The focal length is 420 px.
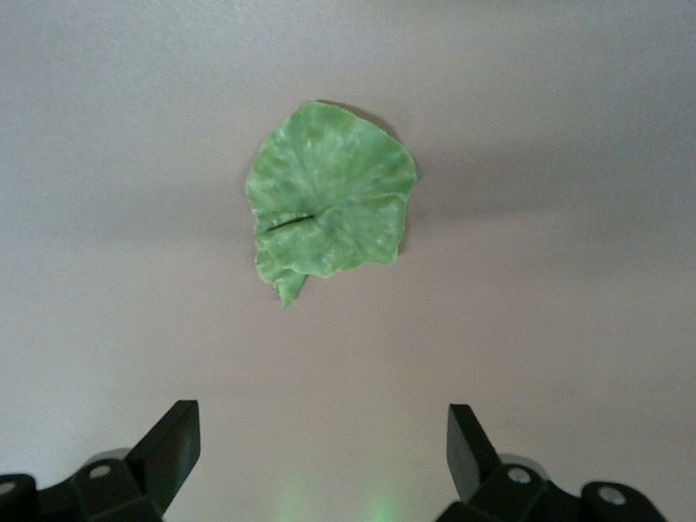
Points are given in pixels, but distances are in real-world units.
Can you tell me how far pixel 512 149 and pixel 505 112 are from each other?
0.075ft

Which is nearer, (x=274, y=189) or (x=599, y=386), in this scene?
(x=274, y=189)

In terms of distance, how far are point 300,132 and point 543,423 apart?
337 mm

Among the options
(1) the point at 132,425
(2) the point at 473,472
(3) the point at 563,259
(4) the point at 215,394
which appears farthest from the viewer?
(1) the point at 132,425

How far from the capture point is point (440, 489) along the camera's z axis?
46.8 cm

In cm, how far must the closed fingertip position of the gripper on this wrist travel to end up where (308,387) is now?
22.8

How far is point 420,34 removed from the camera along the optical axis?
0.711 ft

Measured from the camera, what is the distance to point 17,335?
37.4 centimetres

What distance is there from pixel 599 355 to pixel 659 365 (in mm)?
51

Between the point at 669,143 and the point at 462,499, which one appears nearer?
the point at 462,499

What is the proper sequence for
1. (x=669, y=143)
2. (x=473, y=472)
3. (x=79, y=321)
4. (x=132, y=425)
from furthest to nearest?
(x=132, y=425) → (x=79, y=321) → (x=669, y=143) → (x=473, y=472)

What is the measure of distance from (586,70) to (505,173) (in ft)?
0.218

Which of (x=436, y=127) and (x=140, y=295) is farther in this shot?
(x=140, y=295)

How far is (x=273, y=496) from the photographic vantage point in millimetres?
506

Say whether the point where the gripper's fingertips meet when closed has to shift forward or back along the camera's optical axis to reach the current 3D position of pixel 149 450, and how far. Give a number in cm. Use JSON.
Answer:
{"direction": "back", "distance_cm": 4.8}

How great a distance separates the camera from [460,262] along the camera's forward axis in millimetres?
295

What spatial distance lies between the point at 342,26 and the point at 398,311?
0.646ft

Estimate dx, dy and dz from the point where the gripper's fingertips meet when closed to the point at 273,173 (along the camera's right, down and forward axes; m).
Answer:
(-0.039, -0.120, 0.101)

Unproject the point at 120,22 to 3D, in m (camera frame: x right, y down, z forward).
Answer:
(-0.124, -0.130, 0.224)

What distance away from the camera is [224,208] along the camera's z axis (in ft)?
0.934

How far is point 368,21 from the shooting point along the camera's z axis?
0.706 feet

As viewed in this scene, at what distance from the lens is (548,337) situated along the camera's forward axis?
1.079 feet

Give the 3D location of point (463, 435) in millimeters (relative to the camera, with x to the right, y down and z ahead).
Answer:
(34, 51, 127)

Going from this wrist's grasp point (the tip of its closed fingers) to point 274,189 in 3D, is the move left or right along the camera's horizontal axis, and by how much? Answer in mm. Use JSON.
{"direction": "left", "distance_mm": 39}

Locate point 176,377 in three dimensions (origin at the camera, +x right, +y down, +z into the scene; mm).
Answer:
(-163, 105, 391)

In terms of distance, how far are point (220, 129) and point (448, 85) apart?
0.445 ft

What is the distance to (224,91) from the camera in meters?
0.241
